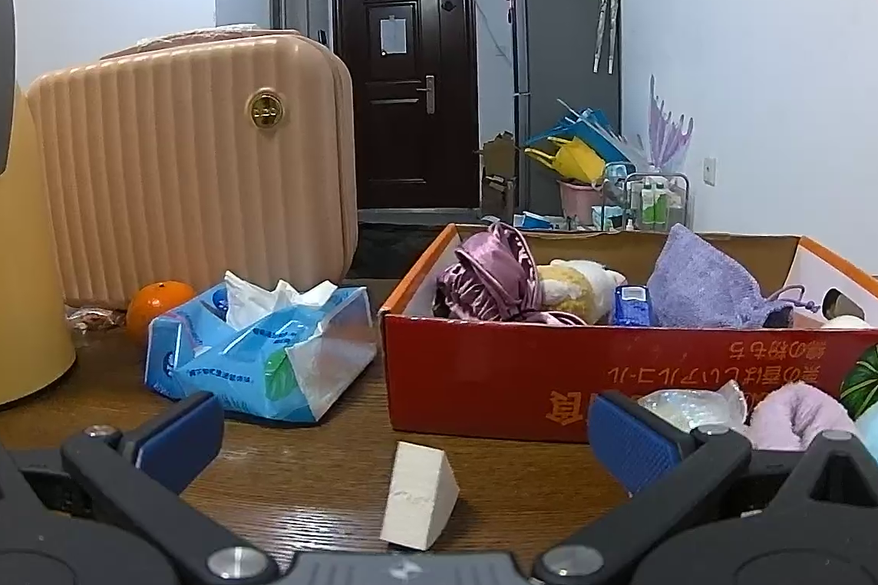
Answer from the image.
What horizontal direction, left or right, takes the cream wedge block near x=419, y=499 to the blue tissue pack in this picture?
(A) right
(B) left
B
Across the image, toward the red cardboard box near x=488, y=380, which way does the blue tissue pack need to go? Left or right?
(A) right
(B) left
A
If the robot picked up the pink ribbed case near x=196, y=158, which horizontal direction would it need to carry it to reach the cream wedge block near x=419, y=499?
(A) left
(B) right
B
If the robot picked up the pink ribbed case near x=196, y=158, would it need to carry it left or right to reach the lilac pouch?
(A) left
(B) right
B
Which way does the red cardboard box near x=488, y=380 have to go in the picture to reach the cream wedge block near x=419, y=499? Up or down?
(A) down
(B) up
A
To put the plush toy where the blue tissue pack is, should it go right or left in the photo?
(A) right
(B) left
B
